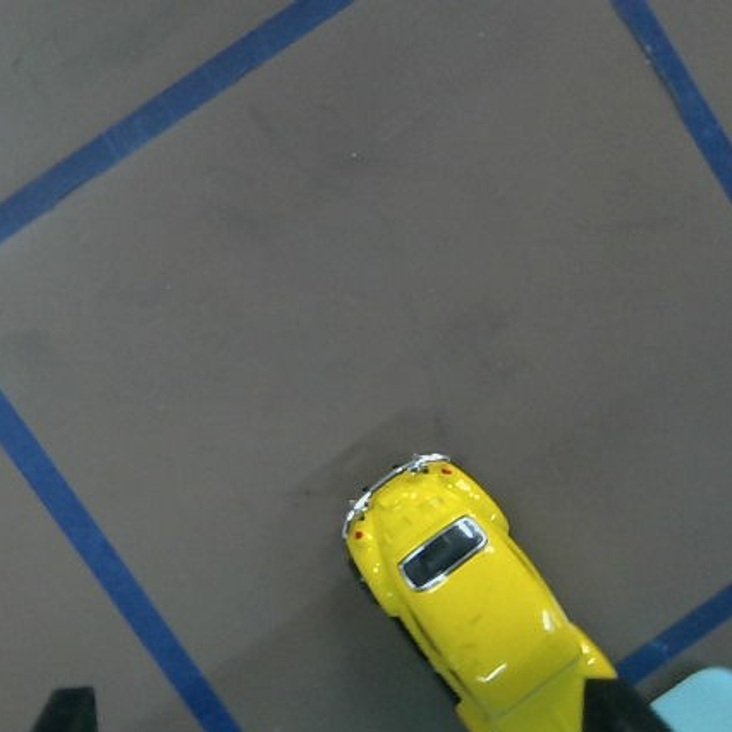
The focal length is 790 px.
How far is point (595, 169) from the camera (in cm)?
25.8
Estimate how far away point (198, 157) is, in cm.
25.0
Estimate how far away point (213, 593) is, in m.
0.26
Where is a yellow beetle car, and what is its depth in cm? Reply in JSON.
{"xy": [437, 557], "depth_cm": 23.4}
